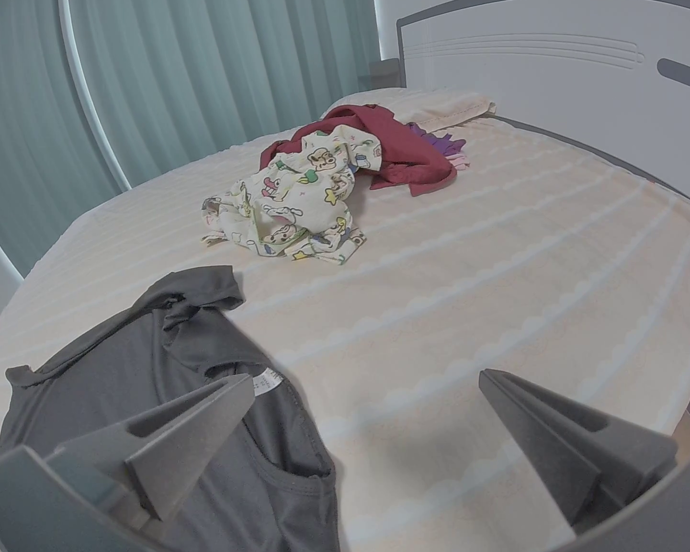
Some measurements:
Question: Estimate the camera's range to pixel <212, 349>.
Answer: It's 230 millimeters away.

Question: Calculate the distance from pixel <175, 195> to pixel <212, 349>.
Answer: Approximately 699 millimeters.

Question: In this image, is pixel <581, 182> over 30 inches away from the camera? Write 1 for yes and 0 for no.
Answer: 0

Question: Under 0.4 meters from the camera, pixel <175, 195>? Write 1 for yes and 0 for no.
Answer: 0

